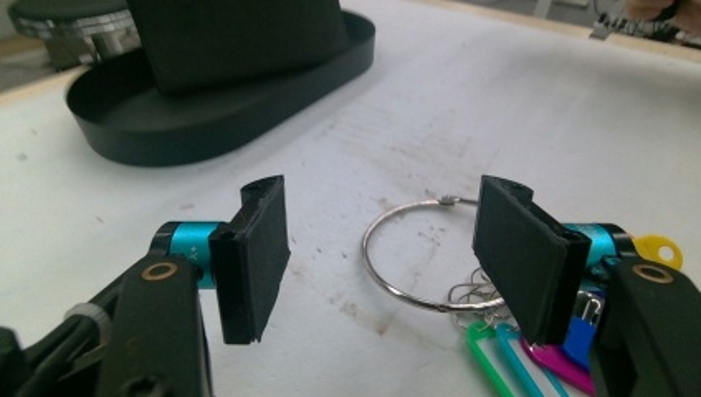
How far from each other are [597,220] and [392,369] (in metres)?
0.159

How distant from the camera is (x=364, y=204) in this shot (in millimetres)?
222

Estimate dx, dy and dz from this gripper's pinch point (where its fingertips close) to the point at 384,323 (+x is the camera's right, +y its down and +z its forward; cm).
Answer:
(0.5, 5.1, 5.2)

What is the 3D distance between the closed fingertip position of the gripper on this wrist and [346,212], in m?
0.104

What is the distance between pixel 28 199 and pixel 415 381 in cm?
24.8

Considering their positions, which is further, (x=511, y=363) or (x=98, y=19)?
(x=98, y=19)

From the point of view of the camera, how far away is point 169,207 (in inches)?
8.51

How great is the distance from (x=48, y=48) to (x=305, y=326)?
2325 millimetres

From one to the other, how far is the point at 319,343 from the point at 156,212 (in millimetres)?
129

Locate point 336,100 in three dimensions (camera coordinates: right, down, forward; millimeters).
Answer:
(-11, -86, 318)

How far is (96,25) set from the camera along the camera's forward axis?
0.876 m

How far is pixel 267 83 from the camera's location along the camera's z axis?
337mm

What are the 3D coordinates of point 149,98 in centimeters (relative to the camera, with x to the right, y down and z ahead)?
(-17.7, -8.7, 31.5)

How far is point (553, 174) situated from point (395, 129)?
4.60 inches

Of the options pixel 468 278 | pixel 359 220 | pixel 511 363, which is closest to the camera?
pixel 511 363

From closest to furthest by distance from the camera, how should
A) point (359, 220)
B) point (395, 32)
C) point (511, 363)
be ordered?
1. point (511, 363)
2. point (359, 220)
3. point (395, 32)

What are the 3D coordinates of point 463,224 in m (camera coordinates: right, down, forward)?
(0.068, 0.016, 0.211)

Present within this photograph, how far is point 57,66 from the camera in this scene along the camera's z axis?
1718 mm

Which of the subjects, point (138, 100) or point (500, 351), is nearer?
point (500, 351)

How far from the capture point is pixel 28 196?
0.727ft

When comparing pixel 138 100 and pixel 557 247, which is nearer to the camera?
pixel 557 247

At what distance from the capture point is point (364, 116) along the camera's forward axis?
298 mm

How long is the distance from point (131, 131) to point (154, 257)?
0.606 ft

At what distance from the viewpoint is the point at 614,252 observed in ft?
0.256

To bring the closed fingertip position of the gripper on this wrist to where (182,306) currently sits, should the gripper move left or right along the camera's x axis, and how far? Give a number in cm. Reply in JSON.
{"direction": "left", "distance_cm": 3.9}

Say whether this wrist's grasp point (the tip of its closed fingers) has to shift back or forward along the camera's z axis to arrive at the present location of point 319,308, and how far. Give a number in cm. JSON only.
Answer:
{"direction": "forward", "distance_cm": 5.7}

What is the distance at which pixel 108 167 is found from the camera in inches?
9.58
